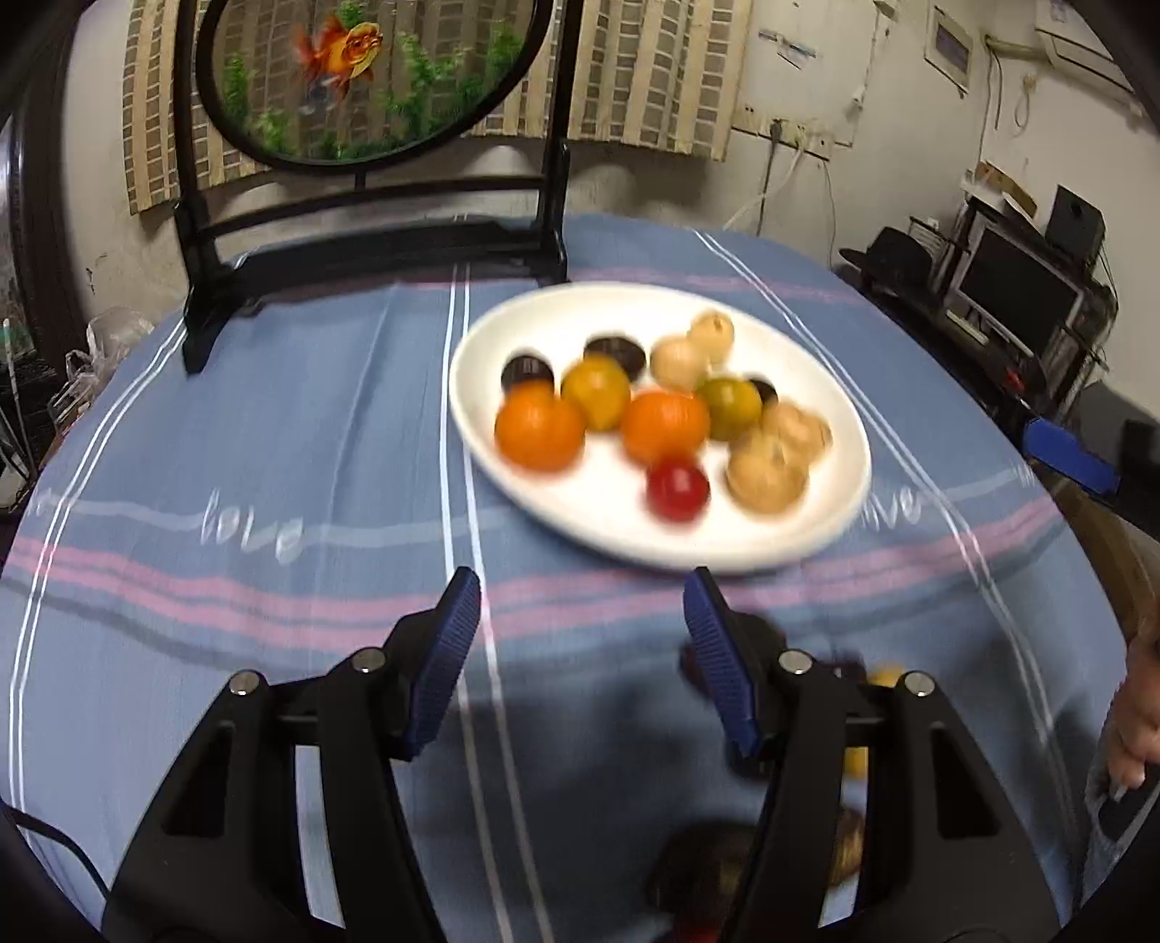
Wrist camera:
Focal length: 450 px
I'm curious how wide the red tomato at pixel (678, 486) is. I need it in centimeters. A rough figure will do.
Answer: 3 cm
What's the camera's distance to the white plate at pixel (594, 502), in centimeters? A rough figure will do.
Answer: 21 cm
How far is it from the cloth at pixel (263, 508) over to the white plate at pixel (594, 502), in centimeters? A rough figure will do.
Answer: 17 cm
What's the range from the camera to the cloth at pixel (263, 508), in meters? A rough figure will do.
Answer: 0.19 m
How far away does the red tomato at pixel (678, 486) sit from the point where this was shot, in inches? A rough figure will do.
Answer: 8 in
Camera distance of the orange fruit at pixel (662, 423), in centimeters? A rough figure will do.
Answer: 21 cm
